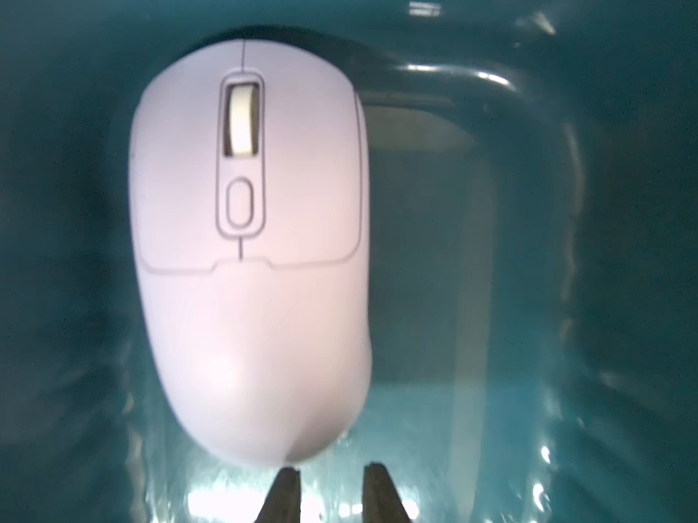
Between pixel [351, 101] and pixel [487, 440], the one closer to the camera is pixel [351, 101].
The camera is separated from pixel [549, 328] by 122 millimeters.
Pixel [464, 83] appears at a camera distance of 111 millimeters.
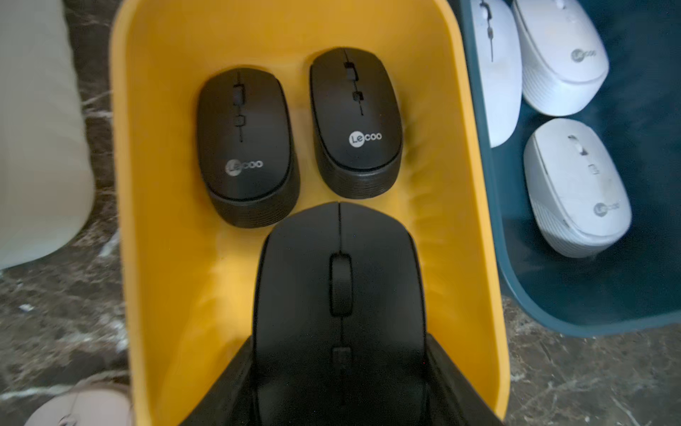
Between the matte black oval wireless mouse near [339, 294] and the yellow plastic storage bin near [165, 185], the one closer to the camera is the matte black oval wireless mouse.
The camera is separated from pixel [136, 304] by 96 millimeters.
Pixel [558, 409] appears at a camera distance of 183 millimeters.
